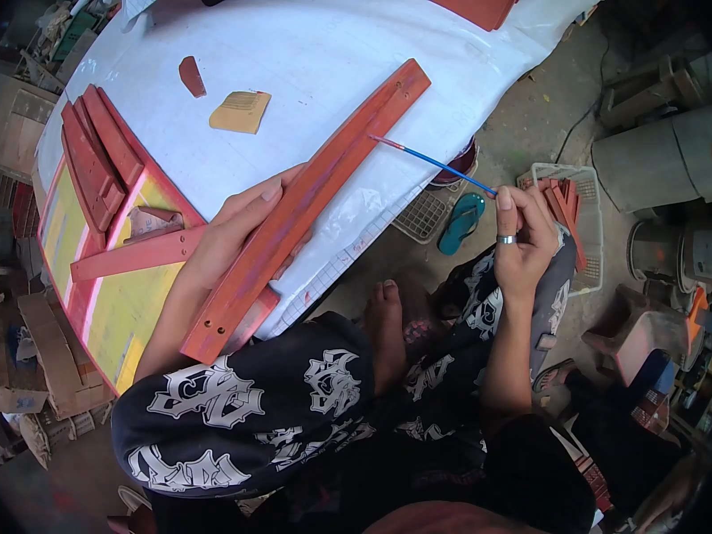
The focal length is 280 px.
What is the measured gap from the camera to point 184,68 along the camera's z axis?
258 mm

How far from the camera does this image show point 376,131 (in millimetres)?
233

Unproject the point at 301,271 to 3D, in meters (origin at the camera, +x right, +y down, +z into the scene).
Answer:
(-0.057, 0.005, 0.284)

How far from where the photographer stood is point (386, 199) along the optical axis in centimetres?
27.0

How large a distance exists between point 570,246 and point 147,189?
2.079 ft

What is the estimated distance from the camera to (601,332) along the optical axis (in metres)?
0.893

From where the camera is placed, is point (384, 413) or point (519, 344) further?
point (384, 413)

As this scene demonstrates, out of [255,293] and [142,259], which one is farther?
[142,259]

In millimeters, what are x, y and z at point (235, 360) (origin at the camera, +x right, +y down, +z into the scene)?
(-123, 97, 251)

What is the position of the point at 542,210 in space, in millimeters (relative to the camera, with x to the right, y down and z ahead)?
(180, -54, 216)

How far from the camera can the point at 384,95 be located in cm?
22.2

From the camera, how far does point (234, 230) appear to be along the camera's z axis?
0.663ft

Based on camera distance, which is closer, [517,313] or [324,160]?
[324,160]

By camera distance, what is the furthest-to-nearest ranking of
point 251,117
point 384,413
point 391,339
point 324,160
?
point 391,339, point 384,413, point 251,117, point 324,160

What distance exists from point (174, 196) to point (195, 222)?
5.3cm

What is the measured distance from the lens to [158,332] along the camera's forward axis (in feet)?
0.752

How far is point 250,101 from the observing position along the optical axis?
0.260 meters

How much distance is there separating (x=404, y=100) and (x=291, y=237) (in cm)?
17.6

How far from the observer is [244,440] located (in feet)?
0.642

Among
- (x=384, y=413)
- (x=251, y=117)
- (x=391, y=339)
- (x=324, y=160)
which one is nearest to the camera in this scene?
(x=324, y=160)

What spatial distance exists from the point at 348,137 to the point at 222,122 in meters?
0.165

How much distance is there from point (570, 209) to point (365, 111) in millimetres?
1013

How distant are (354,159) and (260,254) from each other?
0.118 m
